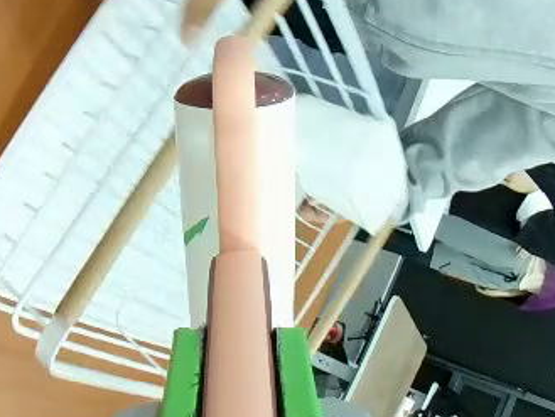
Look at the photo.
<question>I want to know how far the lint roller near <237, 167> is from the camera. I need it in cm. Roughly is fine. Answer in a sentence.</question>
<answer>In this image, the depth of the lint roller near <237, 167> is roughly 15 centimetres.</answer>
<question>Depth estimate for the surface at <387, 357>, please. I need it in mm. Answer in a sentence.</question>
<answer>The camera is separated from the surface at <387, 357> by 2146 millimetres.</answer>
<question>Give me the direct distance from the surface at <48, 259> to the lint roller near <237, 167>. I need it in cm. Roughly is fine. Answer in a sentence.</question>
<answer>The surface at <48, 259> and the lint roller near <237, 167> are 37 centimetres apart.</answer>
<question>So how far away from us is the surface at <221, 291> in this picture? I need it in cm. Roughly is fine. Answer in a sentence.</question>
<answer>The estimated depth of the surface at <221, 291> from the camera is 14 centimetres.</answer>
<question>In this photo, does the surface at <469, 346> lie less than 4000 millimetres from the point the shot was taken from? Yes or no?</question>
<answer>No.</answer>
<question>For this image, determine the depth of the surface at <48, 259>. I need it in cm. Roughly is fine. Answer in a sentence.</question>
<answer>From where the picture was taken, the surface at <48, 259> is about 47 centimetres away.</answer>
